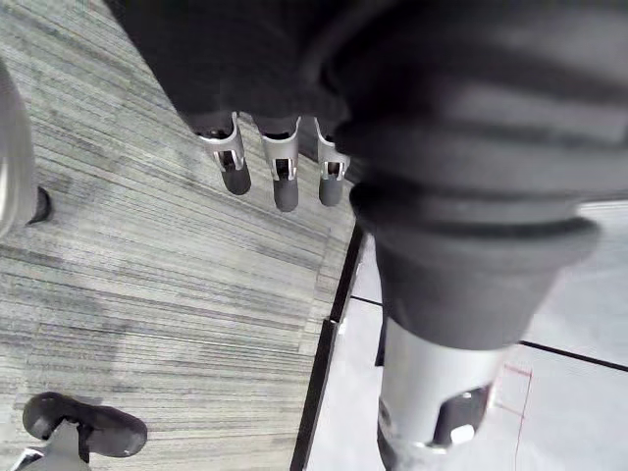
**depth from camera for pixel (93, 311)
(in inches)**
19.8 inches.

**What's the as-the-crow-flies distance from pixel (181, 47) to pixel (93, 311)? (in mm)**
589 millimetres.

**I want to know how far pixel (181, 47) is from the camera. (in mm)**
64 millimetres.

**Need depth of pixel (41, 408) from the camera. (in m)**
0.451 metres.

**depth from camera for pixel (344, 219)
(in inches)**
30.4 inches.

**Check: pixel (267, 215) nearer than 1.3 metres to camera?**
Yes.

